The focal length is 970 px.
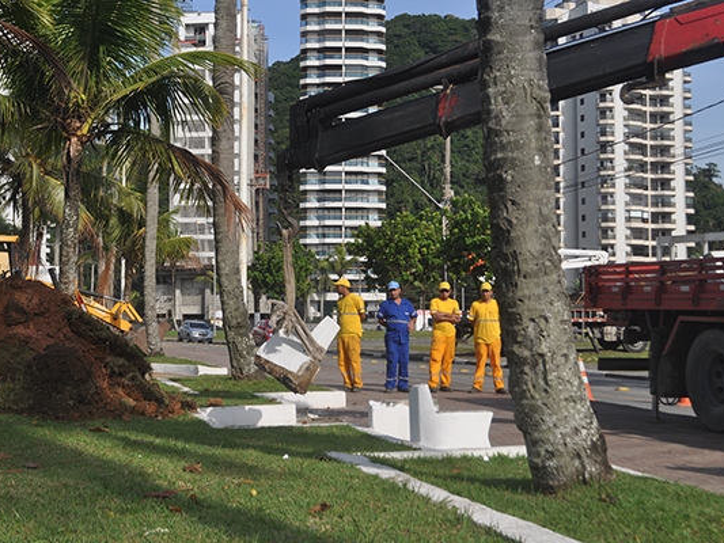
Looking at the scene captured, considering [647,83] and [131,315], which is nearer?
[647,83]

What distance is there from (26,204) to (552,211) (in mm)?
21027

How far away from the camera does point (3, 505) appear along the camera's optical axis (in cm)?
552

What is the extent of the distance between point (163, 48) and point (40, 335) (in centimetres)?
598

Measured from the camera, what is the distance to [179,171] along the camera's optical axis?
604 inches

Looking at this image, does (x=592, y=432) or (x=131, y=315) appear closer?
(x=592, y=432)

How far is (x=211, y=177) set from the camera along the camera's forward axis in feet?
49.5

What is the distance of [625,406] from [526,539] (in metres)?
10.0

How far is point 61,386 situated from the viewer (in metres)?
10.2

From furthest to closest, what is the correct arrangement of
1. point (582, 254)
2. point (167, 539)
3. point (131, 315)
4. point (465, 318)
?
point (582, 254) > point (131, 315) > point (465, 318) > point (167, 539)

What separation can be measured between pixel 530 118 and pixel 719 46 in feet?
13.1

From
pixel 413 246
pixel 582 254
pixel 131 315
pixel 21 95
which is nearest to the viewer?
pixel 21 95

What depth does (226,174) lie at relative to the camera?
1610 cm

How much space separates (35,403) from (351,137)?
15.2ft

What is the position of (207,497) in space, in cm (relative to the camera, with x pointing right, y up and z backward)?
(-95, -139, -599)

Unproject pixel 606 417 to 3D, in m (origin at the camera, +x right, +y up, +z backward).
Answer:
(3.27, -1.95, -13.11)

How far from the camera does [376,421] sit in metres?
10.8

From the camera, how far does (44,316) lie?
1126cm

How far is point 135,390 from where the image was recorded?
1099 cm

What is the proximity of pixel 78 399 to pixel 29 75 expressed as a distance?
261 inches

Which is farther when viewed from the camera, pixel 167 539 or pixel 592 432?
pixel 592 432

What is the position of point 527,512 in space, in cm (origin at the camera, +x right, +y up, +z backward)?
(99, -144, -585)

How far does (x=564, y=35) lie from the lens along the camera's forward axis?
9521 millimetres
